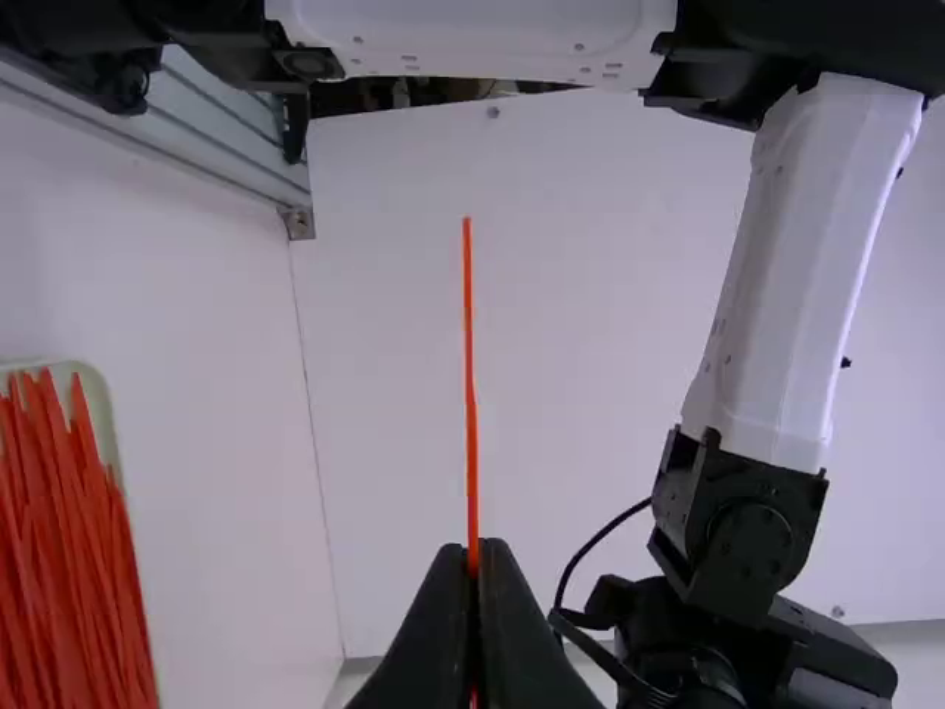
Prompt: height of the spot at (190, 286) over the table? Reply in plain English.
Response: Its height is 0.0 cm.

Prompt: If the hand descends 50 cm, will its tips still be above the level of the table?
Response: No

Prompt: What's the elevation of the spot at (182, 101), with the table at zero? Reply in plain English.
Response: It's 3.5 cm up.

